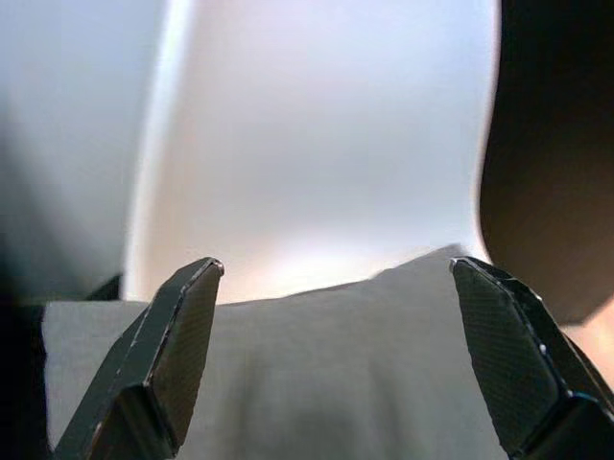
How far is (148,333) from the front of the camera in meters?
0.075

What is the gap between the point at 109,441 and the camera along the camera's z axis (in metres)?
0.063

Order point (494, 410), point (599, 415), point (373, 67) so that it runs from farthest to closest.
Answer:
1. point (373, 67)
2. point (494, 410)
3. point (599, 415)

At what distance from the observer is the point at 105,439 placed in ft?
0.202

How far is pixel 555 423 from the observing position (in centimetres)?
6.8

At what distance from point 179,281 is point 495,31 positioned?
378 millimetres

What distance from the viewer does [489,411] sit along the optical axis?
0.291ft

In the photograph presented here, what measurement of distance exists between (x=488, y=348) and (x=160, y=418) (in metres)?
0.072

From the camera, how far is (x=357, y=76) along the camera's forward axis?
1.054 feet

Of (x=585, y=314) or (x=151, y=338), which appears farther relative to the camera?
(x=585, y=314)

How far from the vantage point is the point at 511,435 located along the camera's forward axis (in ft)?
0.257

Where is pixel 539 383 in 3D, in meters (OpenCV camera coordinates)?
(0.041, 0.028, 0.070)

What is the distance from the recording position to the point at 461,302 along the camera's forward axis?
0.109 metres

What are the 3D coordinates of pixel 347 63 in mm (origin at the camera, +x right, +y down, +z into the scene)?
(30, -132, 311)

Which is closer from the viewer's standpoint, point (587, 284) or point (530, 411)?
point (530, 411)

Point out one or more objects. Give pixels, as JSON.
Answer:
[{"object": "pillow", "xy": [317, 363]}]

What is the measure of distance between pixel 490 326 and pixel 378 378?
18.2 cm
